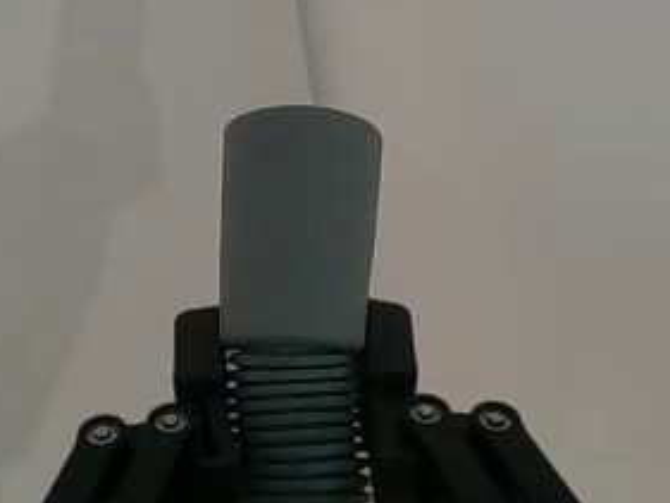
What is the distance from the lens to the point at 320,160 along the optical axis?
0.542 feet

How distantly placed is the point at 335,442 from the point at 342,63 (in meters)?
0.167

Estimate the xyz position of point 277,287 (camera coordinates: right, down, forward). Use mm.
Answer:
(-10, 6, 164)

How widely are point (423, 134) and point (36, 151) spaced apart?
13.3 cm

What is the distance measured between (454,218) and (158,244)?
0.107 m

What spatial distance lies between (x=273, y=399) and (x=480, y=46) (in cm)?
17.3

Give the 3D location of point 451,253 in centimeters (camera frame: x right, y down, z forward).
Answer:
(3.7, 0.1, 30.9)

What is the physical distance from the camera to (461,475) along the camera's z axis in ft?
0.477

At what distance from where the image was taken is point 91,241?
0.751 feet

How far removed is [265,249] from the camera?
16.3 centimetres

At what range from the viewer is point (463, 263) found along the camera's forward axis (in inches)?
12.17

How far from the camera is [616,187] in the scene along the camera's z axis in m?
0.292

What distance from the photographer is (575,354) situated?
306mm

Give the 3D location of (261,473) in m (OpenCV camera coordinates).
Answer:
(-0.013, 0.037, 0.157)

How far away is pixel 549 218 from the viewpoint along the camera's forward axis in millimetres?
302

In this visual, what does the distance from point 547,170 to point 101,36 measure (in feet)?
0.481

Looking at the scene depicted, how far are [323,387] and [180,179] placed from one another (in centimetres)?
10.0

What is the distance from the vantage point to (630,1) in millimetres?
279
